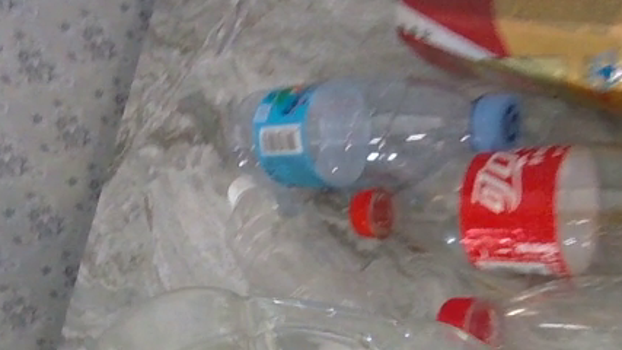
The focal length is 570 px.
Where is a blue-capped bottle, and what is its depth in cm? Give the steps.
Pixel: (380, 130)
Edge pixels: (376, 78), (376, 184)
Span in the image = 184 - 78 = 106 px
Actual span ≈ 6.3 cm
Depth = focal length * actual span / span in the image = 570 * 6.3 / 106 = 33.9 cm
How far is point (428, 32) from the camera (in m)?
0.319
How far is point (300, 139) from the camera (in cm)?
36.0
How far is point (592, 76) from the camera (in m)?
0.257
